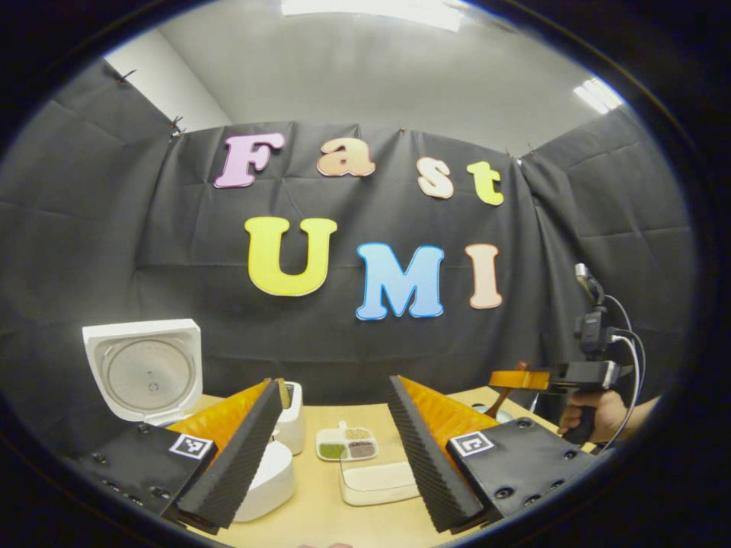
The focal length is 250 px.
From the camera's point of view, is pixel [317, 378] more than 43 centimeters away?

yes

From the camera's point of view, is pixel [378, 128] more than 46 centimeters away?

yes

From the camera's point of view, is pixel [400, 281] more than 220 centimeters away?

no

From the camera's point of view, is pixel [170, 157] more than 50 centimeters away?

yes

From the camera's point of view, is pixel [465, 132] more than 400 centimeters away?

no

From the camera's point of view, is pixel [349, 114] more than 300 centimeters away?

no

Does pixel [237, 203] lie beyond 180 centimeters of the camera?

no

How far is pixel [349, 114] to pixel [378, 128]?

155.4 centimeters

